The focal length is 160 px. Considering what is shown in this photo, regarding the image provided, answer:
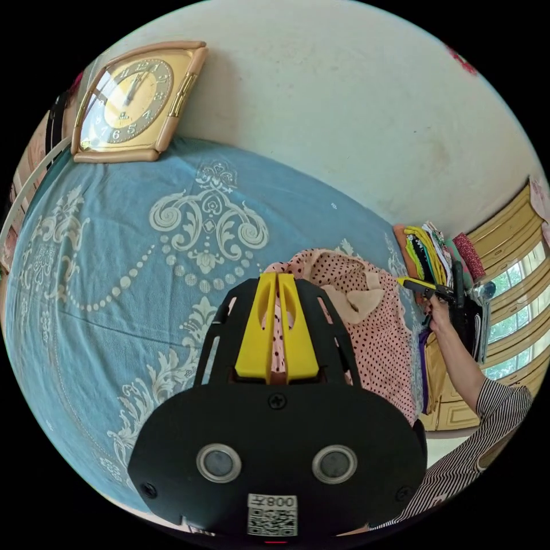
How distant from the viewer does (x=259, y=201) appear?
394 mm

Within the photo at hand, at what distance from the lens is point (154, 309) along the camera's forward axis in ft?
0.71

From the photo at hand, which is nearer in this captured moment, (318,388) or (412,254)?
(318,388)

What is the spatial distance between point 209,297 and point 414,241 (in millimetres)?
1025

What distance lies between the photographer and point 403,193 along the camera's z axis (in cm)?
64.8

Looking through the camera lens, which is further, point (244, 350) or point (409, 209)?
point (409, 209)

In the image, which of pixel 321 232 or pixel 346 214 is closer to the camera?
pixel 321 232

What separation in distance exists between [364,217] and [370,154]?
0.29m

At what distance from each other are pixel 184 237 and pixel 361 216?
2.351 ft

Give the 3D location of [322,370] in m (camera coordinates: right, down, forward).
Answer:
(0.020, 0.040, 0.062)

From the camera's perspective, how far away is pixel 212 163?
1.227ft

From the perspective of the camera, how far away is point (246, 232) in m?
0.34

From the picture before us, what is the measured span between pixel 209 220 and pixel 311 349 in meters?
0.33

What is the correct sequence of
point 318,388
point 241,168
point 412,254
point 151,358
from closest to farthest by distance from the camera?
point 318,388 → point 151,358 → point 241,168 → point 412,254

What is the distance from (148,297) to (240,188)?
1.123ft

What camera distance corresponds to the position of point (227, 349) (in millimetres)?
69

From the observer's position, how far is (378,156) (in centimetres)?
47.7

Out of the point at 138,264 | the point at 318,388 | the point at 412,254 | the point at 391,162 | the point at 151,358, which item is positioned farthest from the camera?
the point at 412,254

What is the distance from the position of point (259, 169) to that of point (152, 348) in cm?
54.6

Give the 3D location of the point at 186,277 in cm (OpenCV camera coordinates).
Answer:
(-15.9, -0.6, 25.8)

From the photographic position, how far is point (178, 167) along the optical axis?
0.32 metres

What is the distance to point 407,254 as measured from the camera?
0.73m

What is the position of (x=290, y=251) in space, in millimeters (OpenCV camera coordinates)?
(33, -68, 380)
